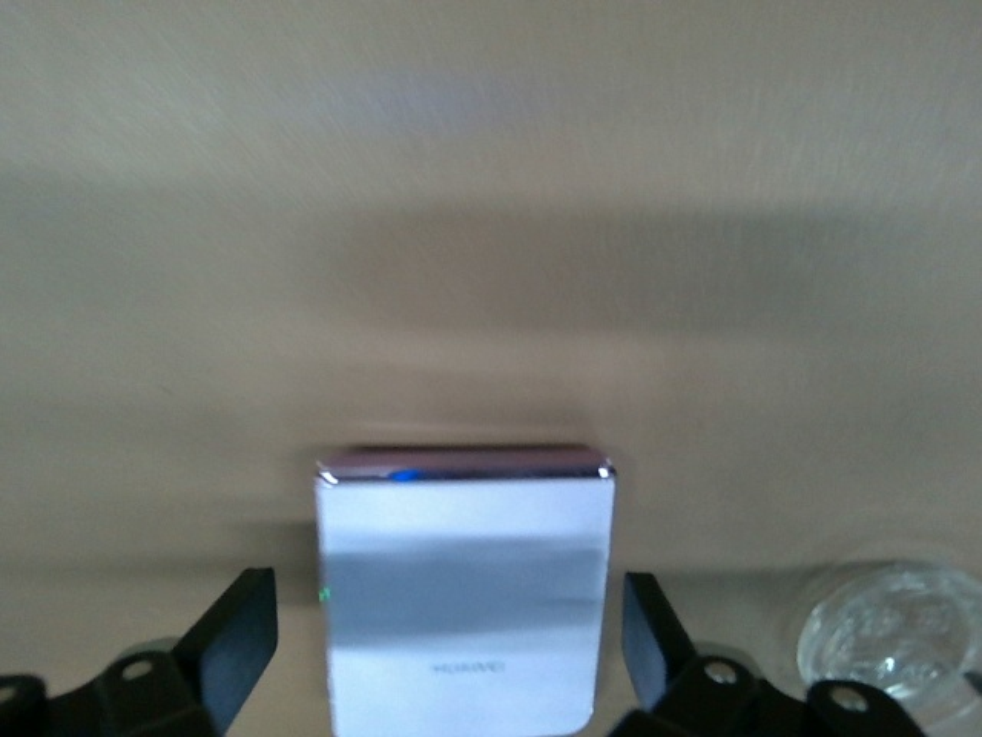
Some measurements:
(1) I want to know how far the phone located at (461, 591) is from the camera. Use m. A rough figure will do. Tell me briefly.
Solution: Its depth is about 0.16 metres.
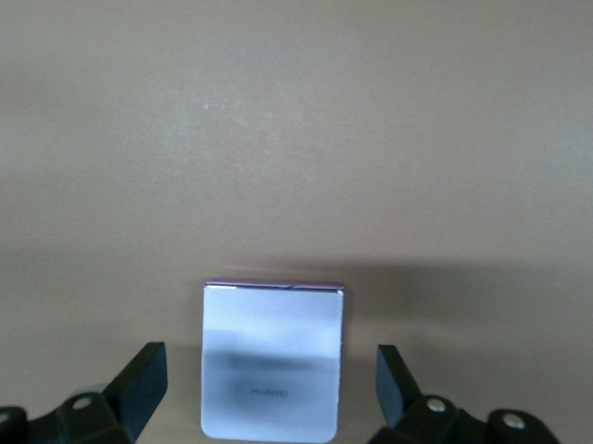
(2) I want to know how far the phone located at (271, 361) is from the camera. Use m. A rough figure will do. Tell me briefly.
Solution: Its depth is about 0.19 metres.
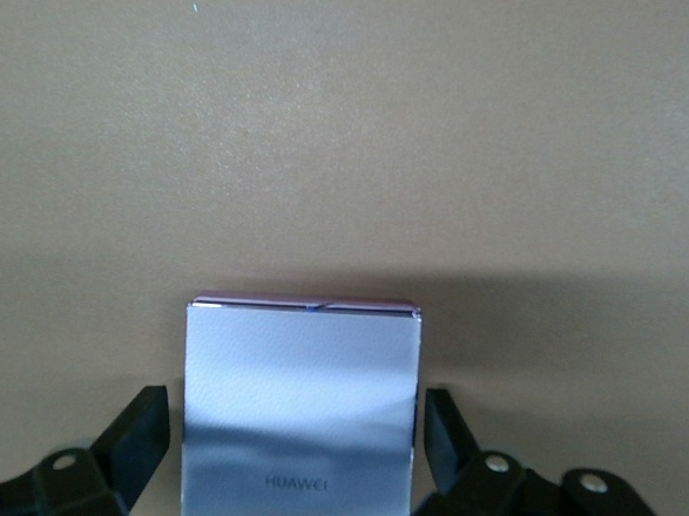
(3) I want to know how far the phone located at (299, 404) is from the camera. Use m. A rough figure will do. Tell me briefly.
Solution: Its depth is about 0.14 metres.
